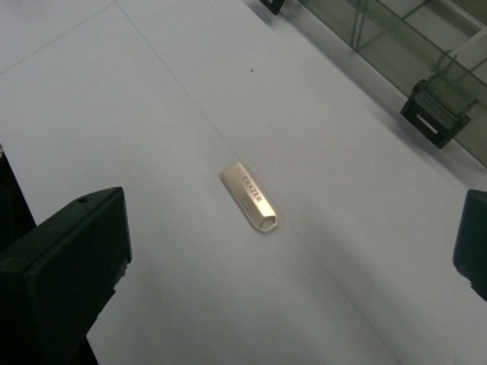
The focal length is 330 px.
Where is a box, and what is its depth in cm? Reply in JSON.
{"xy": [471, 75], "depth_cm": 12.7}
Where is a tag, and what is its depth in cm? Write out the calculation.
Location: (251, 198)
Opposite edges: (228, 167), (272, 230)
Apparent size = sqrt((272 - 228)^2 + (230 - 167)^2) = 77 px
Actual size ≈ 3.9 cm
Distance from the camera = focal length * actual size / apparent size = 330 * 3.9 / 77 = 16.7 cm
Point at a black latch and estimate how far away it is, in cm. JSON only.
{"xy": [434, 113], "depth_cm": 14.5}
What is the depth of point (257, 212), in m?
0.162
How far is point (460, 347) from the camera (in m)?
0.135
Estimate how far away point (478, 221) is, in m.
0.079
